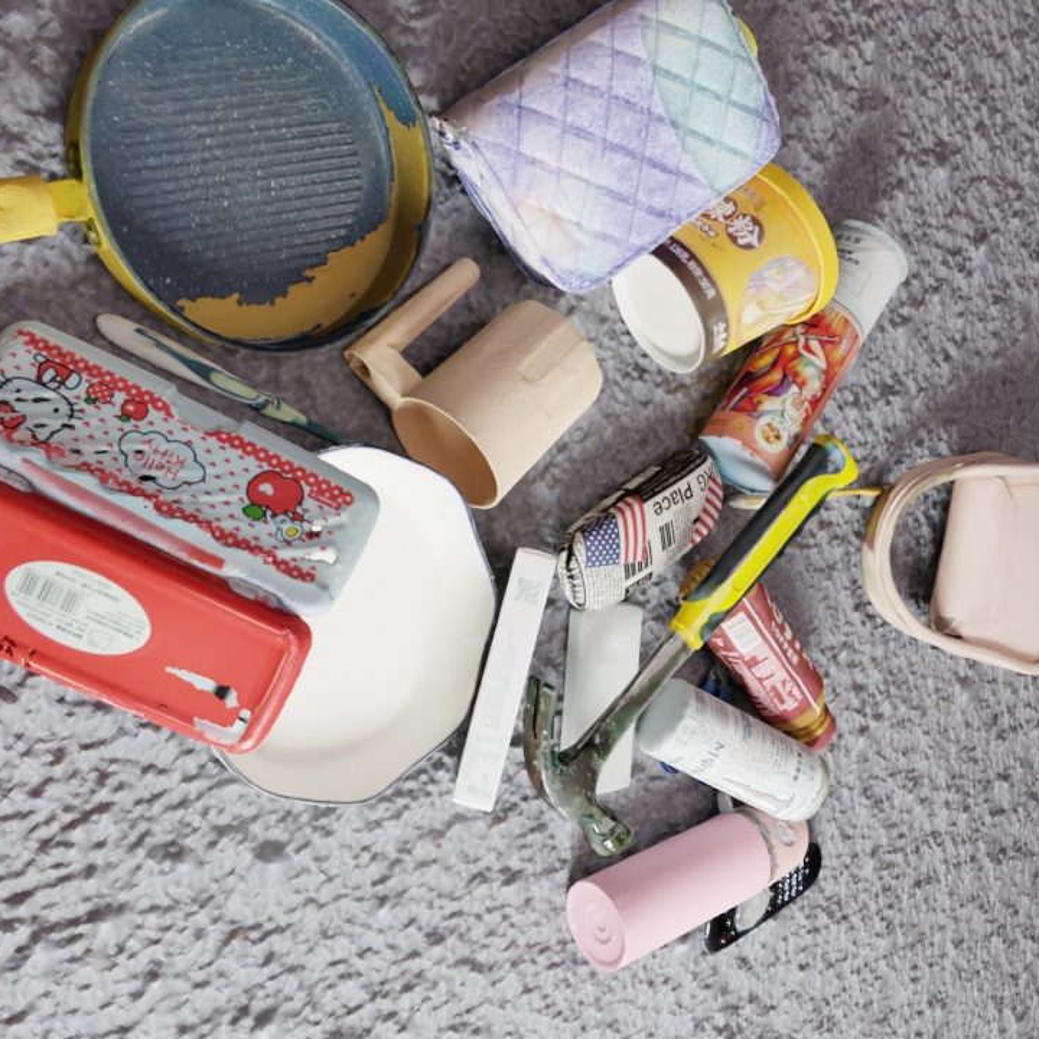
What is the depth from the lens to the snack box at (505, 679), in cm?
82.5
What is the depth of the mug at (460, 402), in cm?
79.7
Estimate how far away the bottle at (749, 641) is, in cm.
98.9
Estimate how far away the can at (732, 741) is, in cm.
96.3
